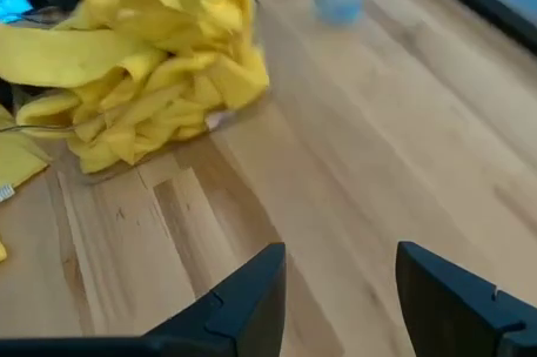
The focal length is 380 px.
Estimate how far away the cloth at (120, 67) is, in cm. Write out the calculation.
Physical size ≈ 23.6 cm
Edge pixels: (17, 112), (253, 10)
Apparent size = √((253 − 17)² + (112 − 10)²) = 257 px
Distance from the camera = focal length × physical size ÷ apparent size = 380 × 23.6 ÷ 257 = 34.9 cm
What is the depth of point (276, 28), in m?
0.476
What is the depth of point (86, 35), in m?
0.344
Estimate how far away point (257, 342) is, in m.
0.070
